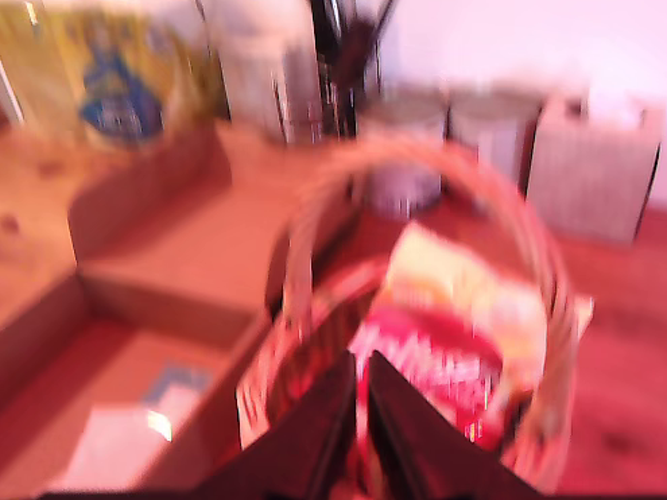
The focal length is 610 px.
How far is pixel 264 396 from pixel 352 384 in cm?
24.0

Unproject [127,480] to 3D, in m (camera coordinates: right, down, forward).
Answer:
(-0.143, 0.160, 0.432)

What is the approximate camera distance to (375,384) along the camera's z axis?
11.2 cm

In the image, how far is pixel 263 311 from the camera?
1.594 feet

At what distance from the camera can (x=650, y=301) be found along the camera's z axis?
0.552 meters

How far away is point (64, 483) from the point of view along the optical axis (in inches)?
17.25

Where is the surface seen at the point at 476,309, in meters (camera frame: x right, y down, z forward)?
(0.083, 0.035, 0.353)

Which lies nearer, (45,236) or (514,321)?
(514,321)

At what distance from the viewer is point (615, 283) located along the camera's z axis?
1.887 ft

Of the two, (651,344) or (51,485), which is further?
(651,344)

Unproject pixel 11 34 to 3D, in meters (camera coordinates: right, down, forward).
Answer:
(-0.423, -0.284, 0.816)

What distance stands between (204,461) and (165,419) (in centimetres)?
4.9

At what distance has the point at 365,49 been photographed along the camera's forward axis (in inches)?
25.34

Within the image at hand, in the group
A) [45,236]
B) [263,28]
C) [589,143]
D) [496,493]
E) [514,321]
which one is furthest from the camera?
[263,28]

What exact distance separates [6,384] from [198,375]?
0.159 meters

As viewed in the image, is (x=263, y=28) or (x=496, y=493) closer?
(x=496, y=493)

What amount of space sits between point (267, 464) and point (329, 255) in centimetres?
55.7

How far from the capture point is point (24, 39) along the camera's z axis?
0.812 metres

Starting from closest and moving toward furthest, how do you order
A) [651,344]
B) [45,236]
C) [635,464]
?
1. [635,464]
2. [651,344]
3. [45,236]

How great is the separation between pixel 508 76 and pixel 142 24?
421 millimetres

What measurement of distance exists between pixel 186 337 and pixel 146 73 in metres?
0.373

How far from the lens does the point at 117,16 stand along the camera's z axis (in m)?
0.716

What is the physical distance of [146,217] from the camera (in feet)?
2.057
